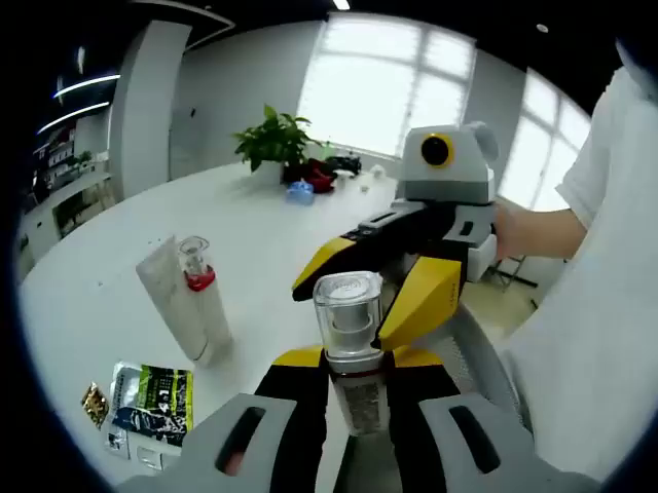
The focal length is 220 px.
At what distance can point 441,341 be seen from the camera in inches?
8.93

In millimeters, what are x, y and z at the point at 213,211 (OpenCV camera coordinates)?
(-462, -142, 622)

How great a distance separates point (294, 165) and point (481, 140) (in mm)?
937

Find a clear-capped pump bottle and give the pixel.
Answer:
(350, 344)

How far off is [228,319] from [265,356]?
95 mm

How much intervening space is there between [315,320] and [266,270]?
16.3cm

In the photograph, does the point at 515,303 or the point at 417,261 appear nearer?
the point at 417,261

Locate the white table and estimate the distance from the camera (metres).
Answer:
[267, 221], 0.631 metres

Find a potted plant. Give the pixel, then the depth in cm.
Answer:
(277, 140), 82.2 cm

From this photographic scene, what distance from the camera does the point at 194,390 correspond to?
18.8 cm

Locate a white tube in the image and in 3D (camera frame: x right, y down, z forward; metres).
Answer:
(184, 302), at (-0.179, 0.053, 0.181)

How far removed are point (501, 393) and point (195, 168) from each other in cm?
337.0

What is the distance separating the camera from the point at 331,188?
3.321 ft

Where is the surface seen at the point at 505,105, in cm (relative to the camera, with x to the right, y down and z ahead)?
(158.8, -151.3, 140.1)

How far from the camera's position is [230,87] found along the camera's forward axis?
1755 mm

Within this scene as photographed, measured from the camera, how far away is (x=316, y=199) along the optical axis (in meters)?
0.882

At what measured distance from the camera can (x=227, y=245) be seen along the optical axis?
47.9 cm

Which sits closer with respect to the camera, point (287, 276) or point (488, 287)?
point (287, 276)

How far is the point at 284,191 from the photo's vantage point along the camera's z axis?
90.3 centimetres

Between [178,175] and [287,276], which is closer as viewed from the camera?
[287,276]

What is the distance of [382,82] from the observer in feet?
5.469

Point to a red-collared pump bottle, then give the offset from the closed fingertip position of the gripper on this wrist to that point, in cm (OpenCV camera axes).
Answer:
[196, 273], offset (-16.9, -2.7, 7.5)
